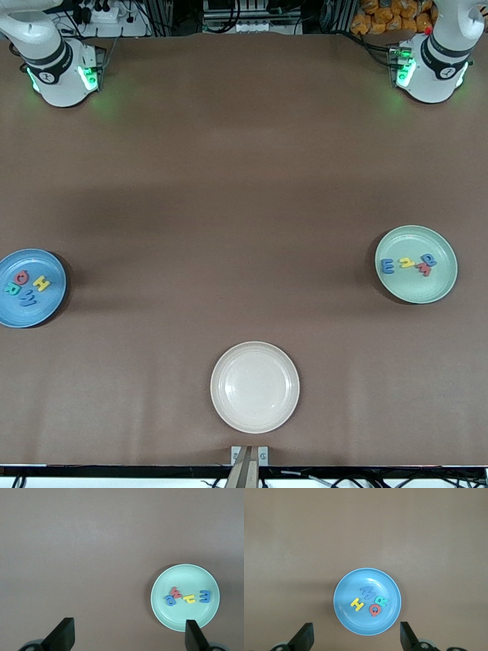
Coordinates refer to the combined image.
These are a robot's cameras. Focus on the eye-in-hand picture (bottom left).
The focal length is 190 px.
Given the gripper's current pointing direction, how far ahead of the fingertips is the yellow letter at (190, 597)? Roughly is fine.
391 mm.
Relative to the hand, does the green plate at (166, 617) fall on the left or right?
Right.
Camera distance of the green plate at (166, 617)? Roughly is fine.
564 mm.
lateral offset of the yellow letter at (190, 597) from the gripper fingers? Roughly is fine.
154 mm to the right.
